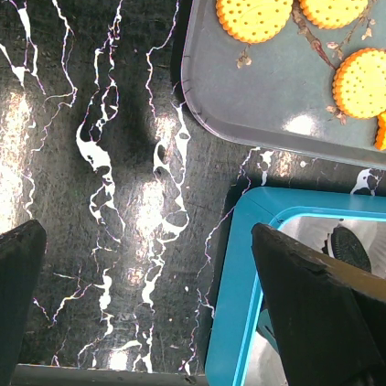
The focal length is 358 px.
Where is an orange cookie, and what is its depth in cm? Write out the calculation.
Position in the image: (254, 2)
Edge pixels: (216, 2), (292, 2)
Span in the image = 292 - 216 = 76 px
Actual span ≈ 4.8 cm
Depth = focal length · actual span / span in the image = 358 · 4.8 / 76 = 22.6 cm
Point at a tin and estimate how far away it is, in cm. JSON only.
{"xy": [227, 308], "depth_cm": 26.7}
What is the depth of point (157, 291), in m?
0.28
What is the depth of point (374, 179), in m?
0.29
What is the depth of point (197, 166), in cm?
25.9
